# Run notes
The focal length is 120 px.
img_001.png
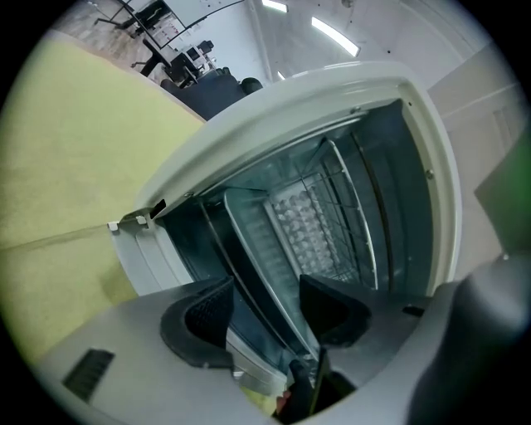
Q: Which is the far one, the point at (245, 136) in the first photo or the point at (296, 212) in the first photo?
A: the point at (296, 212) in the first photo
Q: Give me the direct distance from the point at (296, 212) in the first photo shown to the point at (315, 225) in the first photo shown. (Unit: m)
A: about 0.059 m
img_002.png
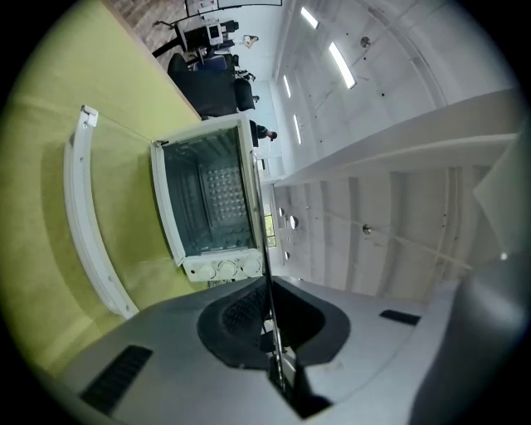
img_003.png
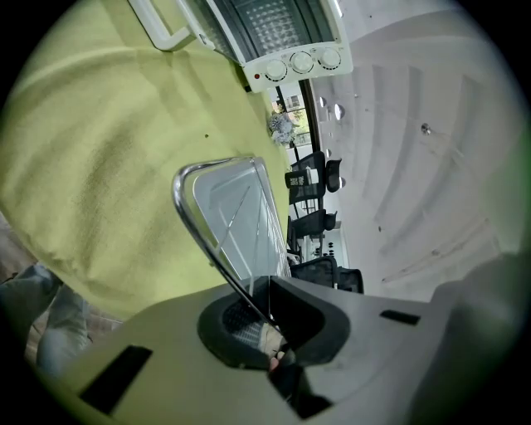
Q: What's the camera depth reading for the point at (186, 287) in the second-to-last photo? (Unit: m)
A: about 0.324 m
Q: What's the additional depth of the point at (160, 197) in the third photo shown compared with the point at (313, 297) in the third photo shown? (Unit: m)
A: about 0.021 m
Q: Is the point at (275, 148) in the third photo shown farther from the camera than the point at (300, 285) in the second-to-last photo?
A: yes
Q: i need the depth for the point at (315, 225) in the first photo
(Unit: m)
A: about 0.309 m
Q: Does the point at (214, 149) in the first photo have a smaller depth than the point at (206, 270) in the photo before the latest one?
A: yes
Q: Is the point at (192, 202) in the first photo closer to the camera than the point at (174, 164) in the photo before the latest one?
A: yes
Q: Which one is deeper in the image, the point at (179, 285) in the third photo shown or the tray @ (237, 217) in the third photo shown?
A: the tray @ (237, 217) in the third photo shown
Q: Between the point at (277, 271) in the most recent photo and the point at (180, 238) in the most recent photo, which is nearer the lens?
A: the point at (180, 238) in the most recent photo
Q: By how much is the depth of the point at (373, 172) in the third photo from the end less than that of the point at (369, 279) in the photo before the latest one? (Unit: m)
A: 2.577 m
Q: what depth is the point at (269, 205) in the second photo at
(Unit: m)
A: about 6.749 m
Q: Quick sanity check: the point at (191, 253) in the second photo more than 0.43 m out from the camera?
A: no
